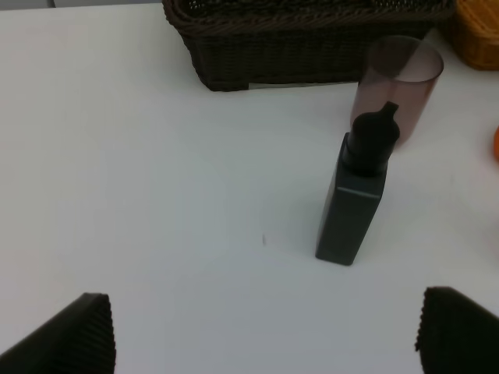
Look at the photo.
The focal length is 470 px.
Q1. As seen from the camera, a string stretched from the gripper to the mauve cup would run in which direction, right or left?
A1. right

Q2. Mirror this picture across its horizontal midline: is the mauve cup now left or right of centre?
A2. right

